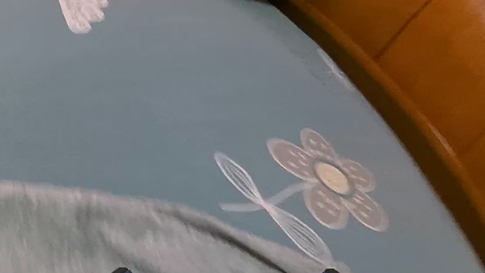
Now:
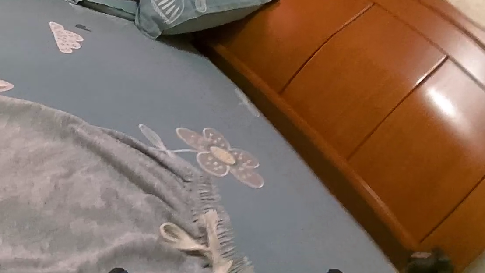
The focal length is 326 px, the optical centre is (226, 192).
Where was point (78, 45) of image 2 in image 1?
[100, 14]
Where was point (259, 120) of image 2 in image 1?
[354, 96]
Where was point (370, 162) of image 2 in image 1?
out of view
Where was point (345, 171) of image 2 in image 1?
[457, 172]
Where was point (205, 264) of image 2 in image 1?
out of view
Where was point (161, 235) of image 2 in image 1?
out of view
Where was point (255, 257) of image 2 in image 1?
out of view
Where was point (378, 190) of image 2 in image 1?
out of view
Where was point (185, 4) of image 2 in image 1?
out of view
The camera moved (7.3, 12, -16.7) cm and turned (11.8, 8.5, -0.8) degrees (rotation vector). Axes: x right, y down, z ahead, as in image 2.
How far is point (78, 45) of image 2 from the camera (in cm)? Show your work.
Same point in image 1: (100, 14)
Lens distortion: too large to triangulate
Depth by eye ≈ 50.1 cm
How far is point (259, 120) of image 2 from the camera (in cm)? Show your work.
Same point in image 1: (354, 96)
Lens distortion: too large to triangulate
Depth by eye ≈ 78.0 cm
